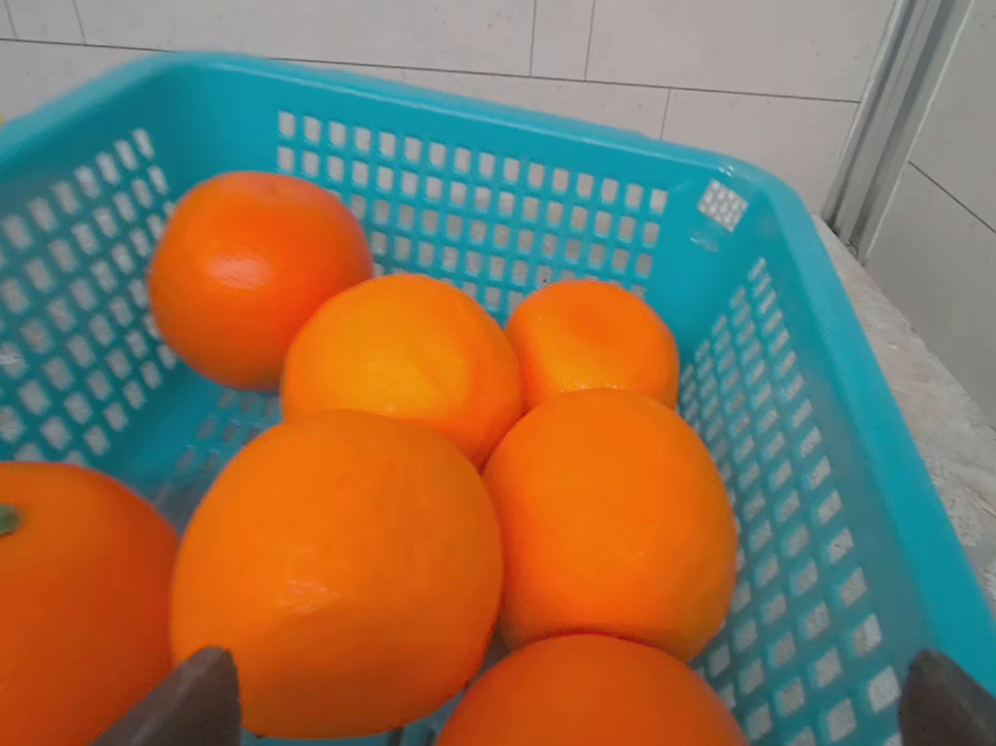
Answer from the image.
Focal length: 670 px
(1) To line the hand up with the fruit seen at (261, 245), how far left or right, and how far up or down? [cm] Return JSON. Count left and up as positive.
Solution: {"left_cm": 10.2, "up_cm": 0.0}
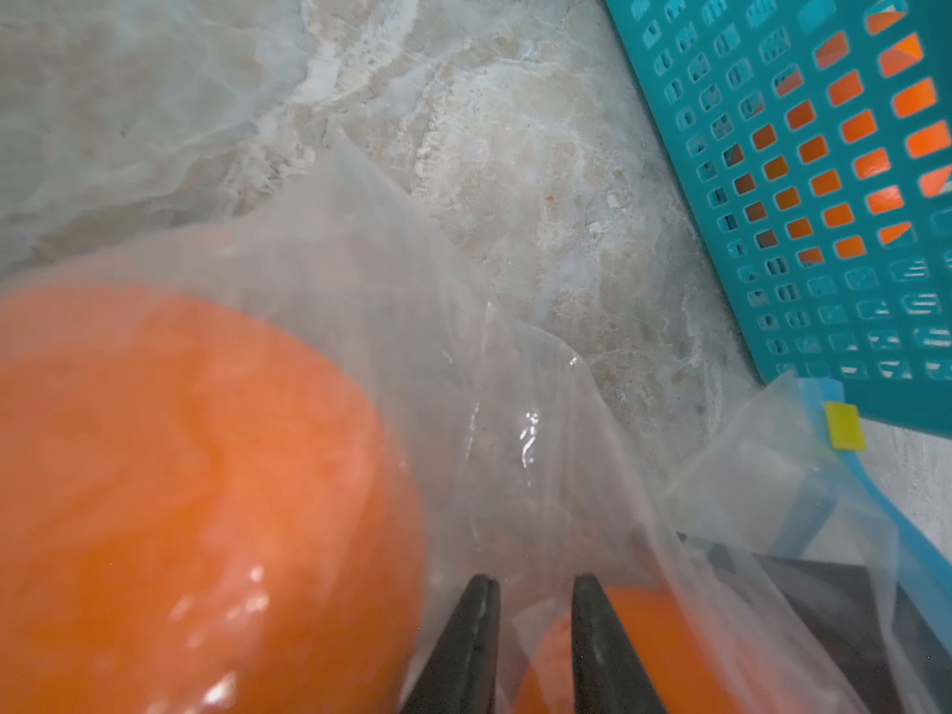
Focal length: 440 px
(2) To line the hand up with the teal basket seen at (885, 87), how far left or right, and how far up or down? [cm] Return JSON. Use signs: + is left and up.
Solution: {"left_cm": -9.2, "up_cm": 9.1}
